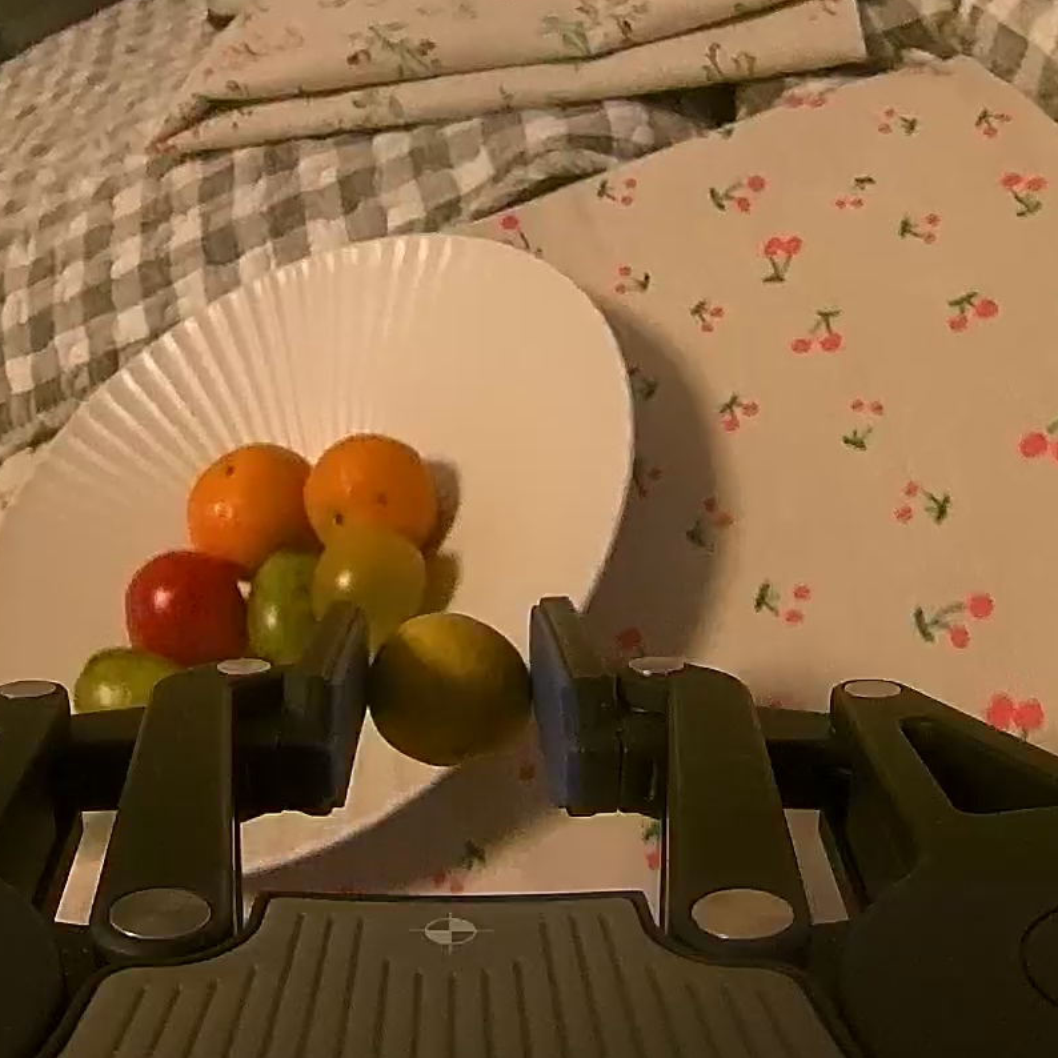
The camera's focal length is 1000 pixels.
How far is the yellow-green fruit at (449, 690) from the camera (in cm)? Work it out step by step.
Actual span ≈ 2.0 cm
Endpoints: (449, 613), (449, 765)
Span in the image = 765 − 613 = 152 px
Depth = focal length × actual span ÷ span in the image = 1000 × 2.0 ÷ 152 = 13.2 cm
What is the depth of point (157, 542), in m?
0.313
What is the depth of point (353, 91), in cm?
39.2
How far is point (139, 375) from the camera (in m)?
0.344
